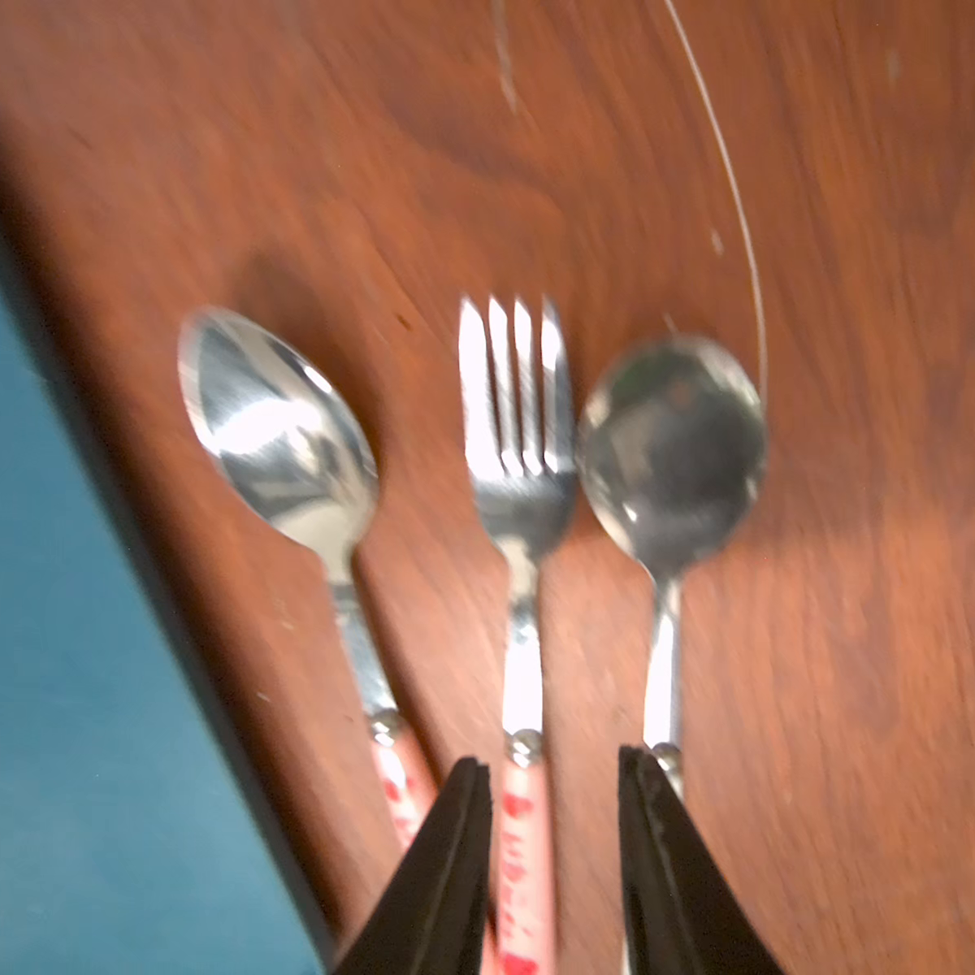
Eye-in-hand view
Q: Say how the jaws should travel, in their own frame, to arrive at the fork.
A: left: 0.011 m; up: 0.041 m; forward: 0.044 m
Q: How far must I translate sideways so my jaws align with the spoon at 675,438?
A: right: 0.019 m
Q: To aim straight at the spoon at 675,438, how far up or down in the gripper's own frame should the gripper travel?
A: up: 0.050 m
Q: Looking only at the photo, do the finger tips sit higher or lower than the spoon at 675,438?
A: lower
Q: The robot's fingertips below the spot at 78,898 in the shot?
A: no
